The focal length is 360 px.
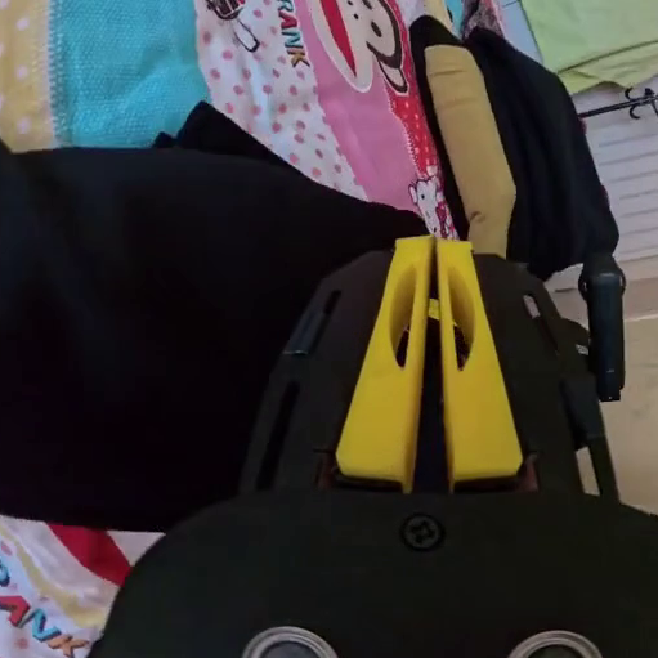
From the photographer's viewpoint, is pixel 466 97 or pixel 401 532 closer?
pixel 401 532

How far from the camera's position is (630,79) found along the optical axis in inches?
42.70

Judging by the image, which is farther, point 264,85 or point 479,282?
point 264,85

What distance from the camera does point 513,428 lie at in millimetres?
66

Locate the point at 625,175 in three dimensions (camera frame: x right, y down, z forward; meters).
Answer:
(1.691, -0.849, 1.495)

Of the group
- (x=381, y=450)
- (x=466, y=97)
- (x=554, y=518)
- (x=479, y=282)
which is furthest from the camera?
(x=466, y=97)

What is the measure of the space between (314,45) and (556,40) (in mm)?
1715

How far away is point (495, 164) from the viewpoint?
0.364m

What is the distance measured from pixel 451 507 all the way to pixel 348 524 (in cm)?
1.6

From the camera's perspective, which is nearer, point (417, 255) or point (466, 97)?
point (417, 255)

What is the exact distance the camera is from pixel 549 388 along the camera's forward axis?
70mm

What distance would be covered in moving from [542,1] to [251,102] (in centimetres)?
187.1

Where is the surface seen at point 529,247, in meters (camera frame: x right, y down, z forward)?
(0.255, -0.099, 0.409)

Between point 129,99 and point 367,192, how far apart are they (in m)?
0.197

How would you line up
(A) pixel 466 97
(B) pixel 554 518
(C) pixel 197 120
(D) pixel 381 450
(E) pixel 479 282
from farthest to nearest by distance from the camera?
(A) pixel 466 97 > (C) pixel 197 120 > (E) pixel 479 282 > (D) pixel 381 450 > (B) pixel 554 518

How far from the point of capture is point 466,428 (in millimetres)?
69

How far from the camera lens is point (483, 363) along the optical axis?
0.078 meters

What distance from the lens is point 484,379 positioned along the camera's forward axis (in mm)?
76

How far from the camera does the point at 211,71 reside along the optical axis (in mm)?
196

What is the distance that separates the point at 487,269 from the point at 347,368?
2.06 inches

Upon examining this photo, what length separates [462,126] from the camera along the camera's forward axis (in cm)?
36.1

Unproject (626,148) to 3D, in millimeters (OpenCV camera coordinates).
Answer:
(1655, -990, 1408)

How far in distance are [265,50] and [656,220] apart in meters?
2.388
